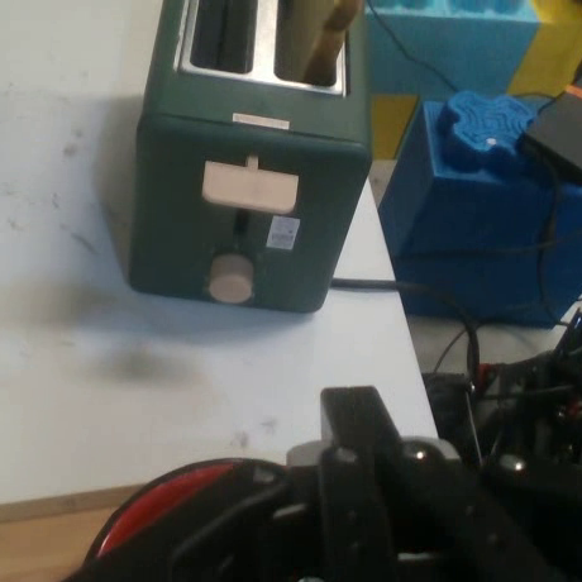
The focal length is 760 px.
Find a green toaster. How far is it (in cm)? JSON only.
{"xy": [253, 157], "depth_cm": 40.5}
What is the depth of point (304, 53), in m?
0.447
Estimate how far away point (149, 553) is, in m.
0.115
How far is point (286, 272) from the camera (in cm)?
48.2
